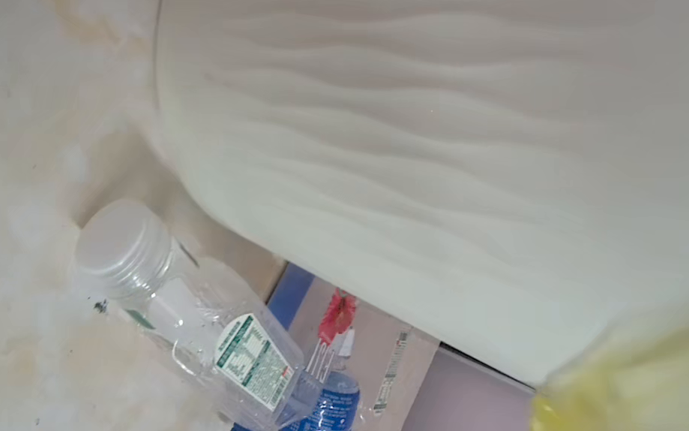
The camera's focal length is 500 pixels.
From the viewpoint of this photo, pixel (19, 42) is 18.2 cm away.
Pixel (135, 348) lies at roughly 27.5 cm from the camera.
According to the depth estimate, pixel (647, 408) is 15.4 cm from the camera.
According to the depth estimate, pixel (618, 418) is 16.5 cm from the camera.
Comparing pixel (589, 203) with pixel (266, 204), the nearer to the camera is pixel (589, 203).
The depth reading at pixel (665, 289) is 14.0 cm.
